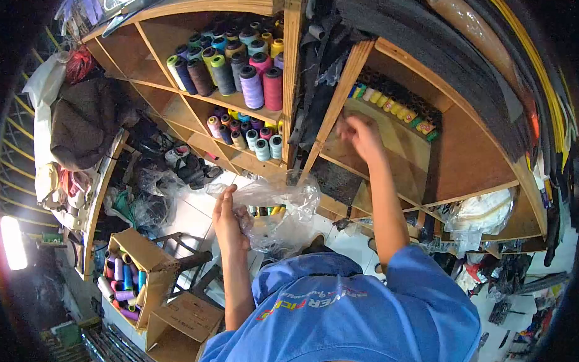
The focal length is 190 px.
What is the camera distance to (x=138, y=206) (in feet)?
3.525

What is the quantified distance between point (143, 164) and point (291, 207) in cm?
118.3

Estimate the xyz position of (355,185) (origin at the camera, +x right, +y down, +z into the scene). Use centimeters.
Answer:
(25.4, 1.6, 70.8)

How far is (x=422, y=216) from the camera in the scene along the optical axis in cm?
59.7

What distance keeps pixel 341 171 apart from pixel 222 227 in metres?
0.516

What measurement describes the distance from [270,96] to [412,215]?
635mm

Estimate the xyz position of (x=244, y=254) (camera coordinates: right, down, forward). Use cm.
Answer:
(-8.5, 13.7, 33.0)

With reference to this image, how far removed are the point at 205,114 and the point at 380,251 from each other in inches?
28.32

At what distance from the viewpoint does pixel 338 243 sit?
1.277m

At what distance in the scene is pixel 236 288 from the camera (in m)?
0.311

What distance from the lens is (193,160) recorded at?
1430mm

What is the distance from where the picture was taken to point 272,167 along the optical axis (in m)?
0.996

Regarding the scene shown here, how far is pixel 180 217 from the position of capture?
1445 mm

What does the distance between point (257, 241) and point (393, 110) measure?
623 millimetres

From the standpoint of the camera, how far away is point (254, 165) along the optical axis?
1.054m

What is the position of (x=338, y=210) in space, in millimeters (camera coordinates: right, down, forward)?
(267, 160, 1020)

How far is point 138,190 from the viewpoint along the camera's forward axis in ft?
3.580

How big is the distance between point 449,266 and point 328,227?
0.924 meters
